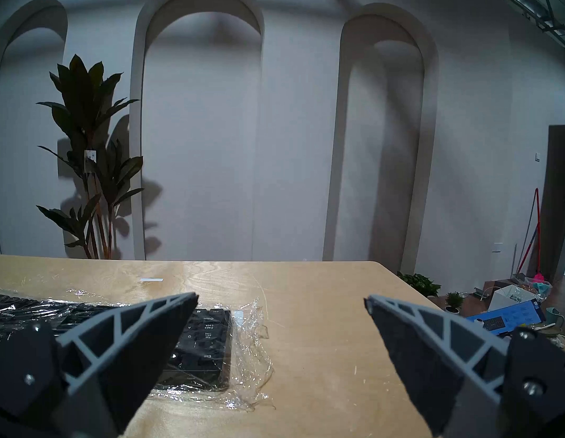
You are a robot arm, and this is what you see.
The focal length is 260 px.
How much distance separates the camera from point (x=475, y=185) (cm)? 205.8
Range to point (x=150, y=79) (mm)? 1631
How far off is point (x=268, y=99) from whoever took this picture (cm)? 162.2
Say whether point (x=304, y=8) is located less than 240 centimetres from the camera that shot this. Yes.
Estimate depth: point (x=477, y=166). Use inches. 79.7
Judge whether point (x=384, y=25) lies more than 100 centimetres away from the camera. Yes.
